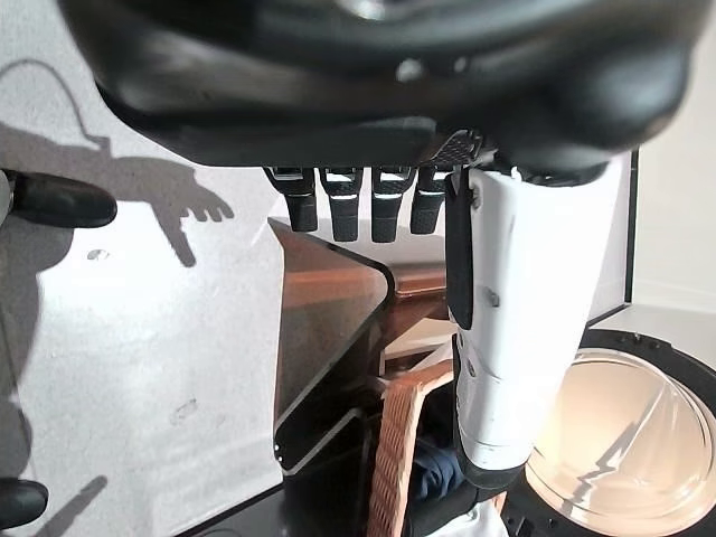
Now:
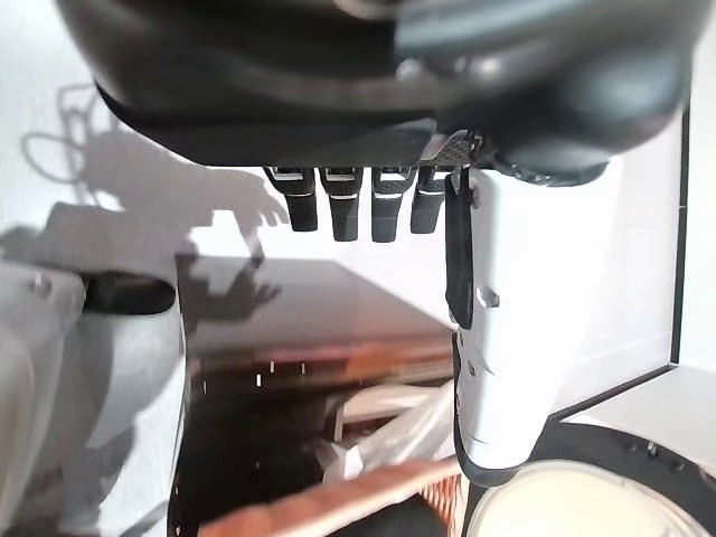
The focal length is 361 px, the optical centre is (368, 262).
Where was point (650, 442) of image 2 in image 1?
[635, 333]
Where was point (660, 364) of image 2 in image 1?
[617, 304]
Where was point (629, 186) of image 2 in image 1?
hidden
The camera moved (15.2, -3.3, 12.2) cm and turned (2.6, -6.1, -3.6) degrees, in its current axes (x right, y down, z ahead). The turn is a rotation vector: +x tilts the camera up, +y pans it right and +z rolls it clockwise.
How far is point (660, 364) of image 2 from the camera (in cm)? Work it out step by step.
Same point in image 1: (617, 304)
Lens distortion: small
Without the rotation = (617, 304) rotated by (-2.6, 6.1, 3.6) degrees = (677, 343)
Disparity in y = 343 - 364 = -21 px
Pixels from centre = 343 - 262 = 81 px
Depth = (focal length * move down - pixels from centre * move ahead) / disparity = (361 * (-3.3) - 81 * 12.2) / (-21) = (-1191.3 - 988.2) / (-21) = -2179.5 / (-21) = 103.8 cm
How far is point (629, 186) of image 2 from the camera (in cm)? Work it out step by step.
Same point in image 1: hidden, so can't triangulate
Estimated depth ~ 90.3 cm
